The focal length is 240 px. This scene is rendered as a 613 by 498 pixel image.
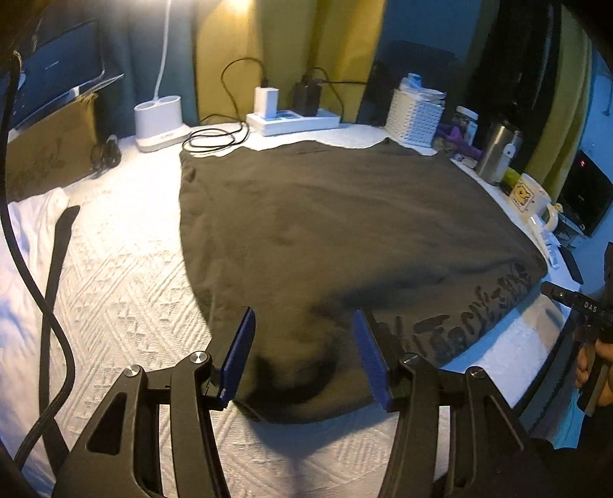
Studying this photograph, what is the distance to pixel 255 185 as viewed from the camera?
0.25m

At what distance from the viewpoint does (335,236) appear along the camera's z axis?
0.21 m

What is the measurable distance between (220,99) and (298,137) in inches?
7.11

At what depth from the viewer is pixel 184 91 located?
0.32 m

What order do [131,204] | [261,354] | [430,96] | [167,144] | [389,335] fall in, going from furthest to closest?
[430,96] > [167,144] > [131,204] > [261,354] > [389,335]

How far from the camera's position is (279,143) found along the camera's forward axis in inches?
14.47

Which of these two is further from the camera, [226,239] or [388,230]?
[388,230]

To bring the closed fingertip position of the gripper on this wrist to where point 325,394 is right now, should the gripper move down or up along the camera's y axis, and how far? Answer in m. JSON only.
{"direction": "down", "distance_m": 0.051}

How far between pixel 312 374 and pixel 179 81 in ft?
1.60

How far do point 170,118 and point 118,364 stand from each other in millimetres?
405

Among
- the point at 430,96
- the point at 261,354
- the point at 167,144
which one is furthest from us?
the point at 430,96

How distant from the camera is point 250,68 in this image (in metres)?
0.32

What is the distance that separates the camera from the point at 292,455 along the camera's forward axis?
105 millimetres

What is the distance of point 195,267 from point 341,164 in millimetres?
243

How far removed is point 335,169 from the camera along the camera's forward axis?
12.19 inches

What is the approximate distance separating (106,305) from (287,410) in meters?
0.17

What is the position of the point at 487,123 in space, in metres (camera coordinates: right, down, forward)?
(0.564, -0.403, 0.475)

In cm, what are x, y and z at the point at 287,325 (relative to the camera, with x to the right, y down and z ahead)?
(-1.1, 4.6, 14.6)

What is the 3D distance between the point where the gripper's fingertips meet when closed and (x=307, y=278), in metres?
0.04

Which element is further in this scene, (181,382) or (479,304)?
(479,304)

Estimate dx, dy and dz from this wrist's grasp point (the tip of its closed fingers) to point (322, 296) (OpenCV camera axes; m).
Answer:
(0.012, -0.005, 0.030)

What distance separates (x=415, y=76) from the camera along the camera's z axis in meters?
0.36

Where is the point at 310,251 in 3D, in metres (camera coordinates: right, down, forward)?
(0.004, -0.002, 0.192)

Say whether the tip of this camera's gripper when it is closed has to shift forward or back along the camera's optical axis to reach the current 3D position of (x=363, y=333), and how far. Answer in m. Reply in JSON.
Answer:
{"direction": "back", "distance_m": 0.031}

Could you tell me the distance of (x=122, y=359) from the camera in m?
0.12

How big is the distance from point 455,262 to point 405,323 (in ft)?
0.38

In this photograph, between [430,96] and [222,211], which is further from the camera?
[430,96]
